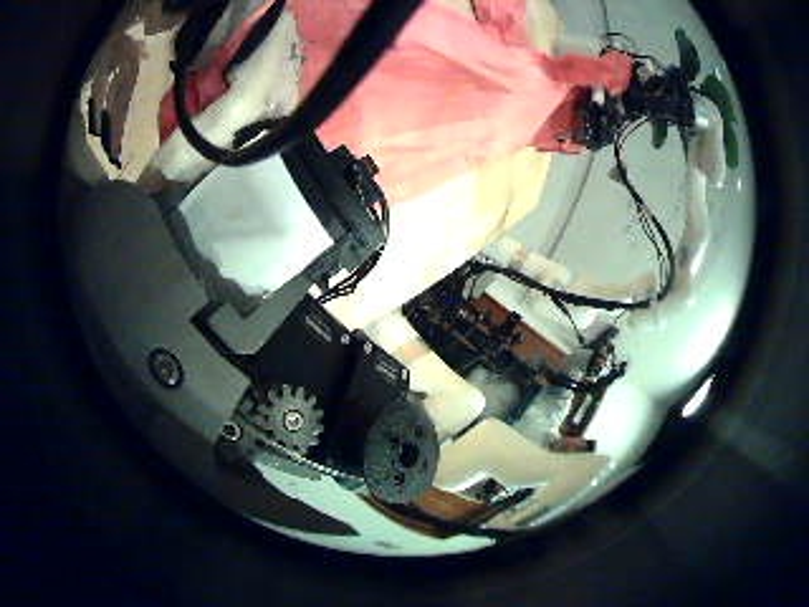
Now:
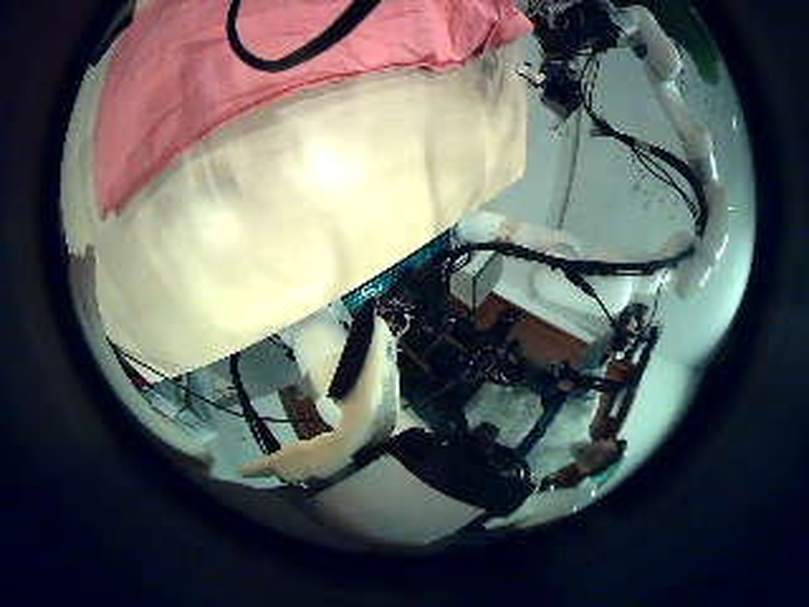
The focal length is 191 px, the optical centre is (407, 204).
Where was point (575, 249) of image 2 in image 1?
[562, 282]
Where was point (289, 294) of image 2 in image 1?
[384, 299]
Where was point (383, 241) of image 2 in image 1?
[444, 262]
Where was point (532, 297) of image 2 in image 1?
[518, 303]
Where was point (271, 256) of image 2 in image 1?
[385, 277]
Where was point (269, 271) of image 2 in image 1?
[379, 286]
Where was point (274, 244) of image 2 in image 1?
[390, 269]
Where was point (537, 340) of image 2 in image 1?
[517, 342]
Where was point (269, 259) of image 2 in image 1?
[383, 279]
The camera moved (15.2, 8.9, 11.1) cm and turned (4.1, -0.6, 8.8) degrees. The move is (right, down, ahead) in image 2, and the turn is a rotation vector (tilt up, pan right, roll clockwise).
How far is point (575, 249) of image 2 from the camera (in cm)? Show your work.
Match in image 1: (562, 282)
Lens distortion: too large to triangulate
Estimated depth ~ 31.6 cm
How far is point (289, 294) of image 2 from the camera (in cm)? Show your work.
Match in image 1: (384, 299)
Lens distortion: too large to triangulate
Estimated depth ~ 22.3 cm
